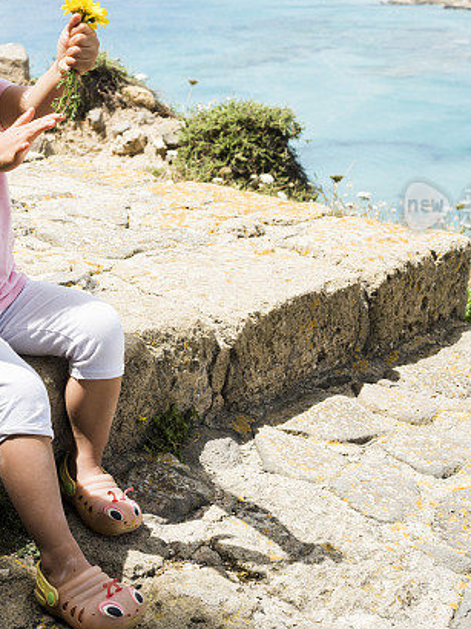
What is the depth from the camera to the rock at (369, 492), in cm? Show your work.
Opposite edges: (336, 477), (414, 508)
Real size parallel to the image plane ≈ 24.6 cm
Size in pixels = √((414 - 336)² + (508 - 477)²) = 84 px
Focal length ≈ 820 px
Distance from the camera = focal length × real size / size in pixels = 820 × 24.6 / 84 = 240.1 cm
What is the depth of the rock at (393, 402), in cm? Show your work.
Opposite edges: (359, 393), (438, 412)
Real size parallel to the image plane ≈ 29.8 cm
Size in pixels = √((438 - 359)² + (412 - 393)²) = 81 px
Distance from the camera = focal length × real size / size in pixels = 820 × 29.8 / 81 = 301.7 cm
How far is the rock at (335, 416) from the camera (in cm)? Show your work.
Opposite edges: (284, 422), (389, 430)
Real size parallel to the image plane ≈ 35.9 cm
Size in pixels = √((389 - 284)² + (430 - 422)²) = 105 px
Distance from the camera = focal length × real size / size in pixels = 820 × 35.9 / 105 = 280.4 cm
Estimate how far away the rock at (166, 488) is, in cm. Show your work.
Opposite edges: (143, 512), (199, 477)
Real size parallel to the image plane ≈ 18.4 cm
Size in pixels = √((199 - 143)² + (512 - 477)²) = 66 px
Distance from the camera = focal length × real size / size in pixels = 820 × 18.4 / 66 = 228.6 cm
